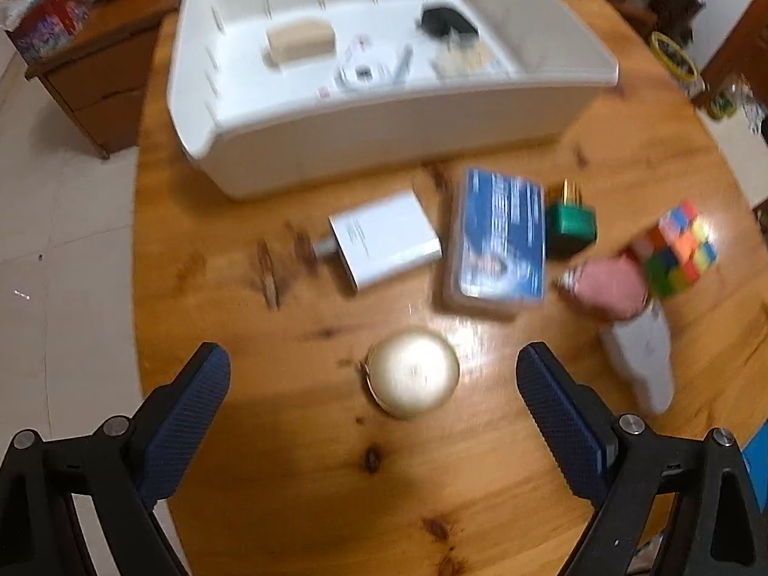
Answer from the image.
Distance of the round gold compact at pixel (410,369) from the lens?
19.3 cm.
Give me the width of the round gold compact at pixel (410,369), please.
5.1 cm.
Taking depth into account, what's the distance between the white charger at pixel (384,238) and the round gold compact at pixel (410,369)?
7.5 cm.
